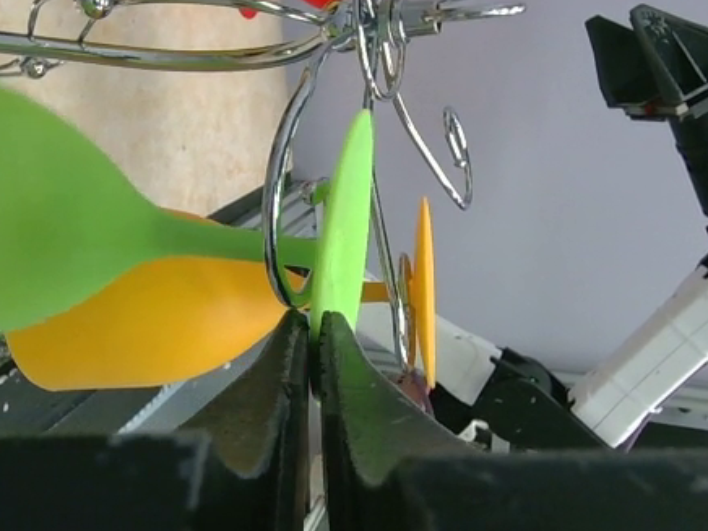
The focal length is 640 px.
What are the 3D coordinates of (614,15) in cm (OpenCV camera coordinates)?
(32.3, -31.1, 79.7)

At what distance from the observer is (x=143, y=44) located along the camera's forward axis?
23.16 inches

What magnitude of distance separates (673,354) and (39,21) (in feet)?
1.98

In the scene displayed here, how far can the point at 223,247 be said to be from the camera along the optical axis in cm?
15.8

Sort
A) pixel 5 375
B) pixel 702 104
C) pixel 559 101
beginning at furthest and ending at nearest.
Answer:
pixel 559 101 → pixel 702 104 → pixel 5 375

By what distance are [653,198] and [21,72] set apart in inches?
30.03

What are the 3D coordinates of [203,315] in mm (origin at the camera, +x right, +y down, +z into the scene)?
(-52, 17, 216)

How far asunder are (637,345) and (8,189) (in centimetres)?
58.2

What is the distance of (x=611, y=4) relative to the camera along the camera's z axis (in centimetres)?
79.4

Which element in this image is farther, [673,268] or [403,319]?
[673,268]

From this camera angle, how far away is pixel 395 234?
0.99 m

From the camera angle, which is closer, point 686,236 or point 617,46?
point 617,46

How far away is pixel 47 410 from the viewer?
50.1cm

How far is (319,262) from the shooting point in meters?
0.15

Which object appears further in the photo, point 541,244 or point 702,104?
point 541,244

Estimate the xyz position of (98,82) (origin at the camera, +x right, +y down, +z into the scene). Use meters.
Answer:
(-0.223, -0.160, 0.533)

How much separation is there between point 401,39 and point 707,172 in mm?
425

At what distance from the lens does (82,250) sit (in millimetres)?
157

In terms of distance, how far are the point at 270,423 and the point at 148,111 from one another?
0.58 metres

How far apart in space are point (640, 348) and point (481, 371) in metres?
0.14

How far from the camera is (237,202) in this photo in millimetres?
791

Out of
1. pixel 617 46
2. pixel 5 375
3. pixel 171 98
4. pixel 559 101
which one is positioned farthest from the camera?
pixel 559 101

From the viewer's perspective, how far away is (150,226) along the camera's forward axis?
16.2 centimetres
